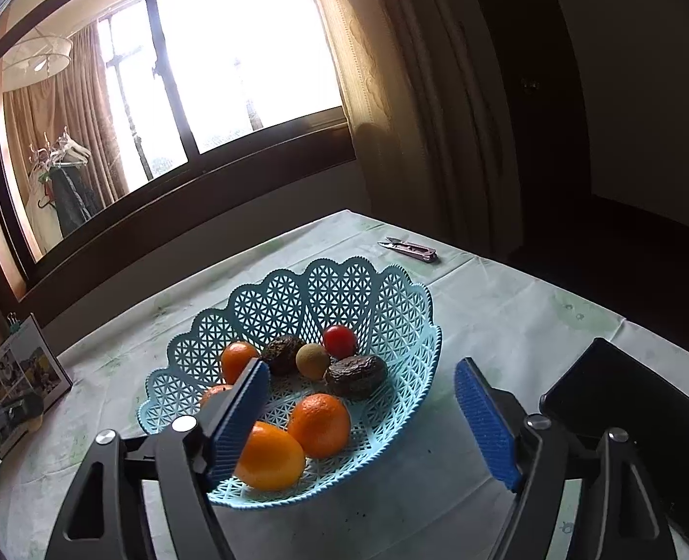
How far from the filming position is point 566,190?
1.436 metres

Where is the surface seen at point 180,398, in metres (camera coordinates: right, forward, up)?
(-0.128, 0.195, -0.091)

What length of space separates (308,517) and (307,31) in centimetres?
114.5

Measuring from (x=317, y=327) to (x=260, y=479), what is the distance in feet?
0.512

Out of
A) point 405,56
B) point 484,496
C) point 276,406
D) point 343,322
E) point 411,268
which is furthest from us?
point 405,56

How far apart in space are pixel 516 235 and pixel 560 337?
1259 millimetres

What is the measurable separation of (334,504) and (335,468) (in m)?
0.025

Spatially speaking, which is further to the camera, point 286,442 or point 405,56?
point 405,56

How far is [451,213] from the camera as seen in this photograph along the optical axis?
32.60 inches

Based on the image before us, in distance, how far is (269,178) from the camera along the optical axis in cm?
76.1

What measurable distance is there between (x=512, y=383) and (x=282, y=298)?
208 mm

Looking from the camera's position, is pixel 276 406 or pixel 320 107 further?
pixel 320 107

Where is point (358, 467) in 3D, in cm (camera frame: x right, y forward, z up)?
(0.4, 9.8, -7.1)

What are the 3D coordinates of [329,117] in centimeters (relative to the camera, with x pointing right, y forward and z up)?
(-5.2, 86.4, 52.1)

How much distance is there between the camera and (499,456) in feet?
0.215

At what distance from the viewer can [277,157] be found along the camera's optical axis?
753 millimetres

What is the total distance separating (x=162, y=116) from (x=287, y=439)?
93.2 centimetres

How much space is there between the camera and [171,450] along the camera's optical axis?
2.24 inches

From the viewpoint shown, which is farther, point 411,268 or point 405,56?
point 405,56

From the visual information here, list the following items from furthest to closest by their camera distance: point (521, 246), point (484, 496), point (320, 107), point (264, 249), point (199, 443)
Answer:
point (521, 246), point (320, 107), point (264, 249), point (484, 496), point (199, 443)

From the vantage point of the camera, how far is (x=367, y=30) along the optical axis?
22.95 inches

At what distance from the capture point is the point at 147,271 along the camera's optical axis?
0.683 m

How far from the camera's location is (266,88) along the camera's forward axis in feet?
2.525
